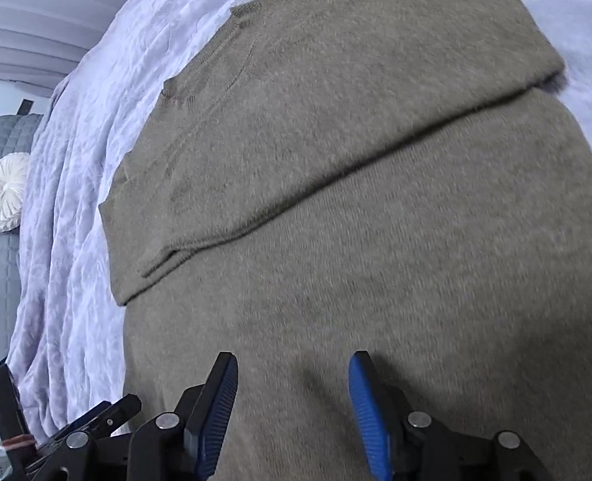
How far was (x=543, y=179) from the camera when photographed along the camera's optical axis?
95 mm

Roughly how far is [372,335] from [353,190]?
0.069 meters

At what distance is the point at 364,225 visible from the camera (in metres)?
0.142

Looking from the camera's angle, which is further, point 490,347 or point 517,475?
point 490,347

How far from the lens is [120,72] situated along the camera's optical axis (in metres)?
0.520

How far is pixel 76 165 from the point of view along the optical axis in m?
0.585

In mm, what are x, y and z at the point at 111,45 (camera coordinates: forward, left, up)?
(732, 576, 648)

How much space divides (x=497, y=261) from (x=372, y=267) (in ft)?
0.178

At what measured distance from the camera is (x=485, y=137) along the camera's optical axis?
11.5 cm

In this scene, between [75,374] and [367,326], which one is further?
[75,374]

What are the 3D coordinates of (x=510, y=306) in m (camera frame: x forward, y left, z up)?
(0.096, -0.081, -0.022)

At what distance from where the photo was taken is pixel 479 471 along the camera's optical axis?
0.178 feet

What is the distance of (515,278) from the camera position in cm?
9.7

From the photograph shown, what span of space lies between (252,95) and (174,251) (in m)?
0.131

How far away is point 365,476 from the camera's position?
109 millimetres

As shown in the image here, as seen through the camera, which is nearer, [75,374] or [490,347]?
[490,347]

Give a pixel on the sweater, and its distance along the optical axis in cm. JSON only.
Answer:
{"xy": [376, 219], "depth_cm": 13.9}

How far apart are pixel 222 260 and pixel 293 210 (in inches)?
2.44
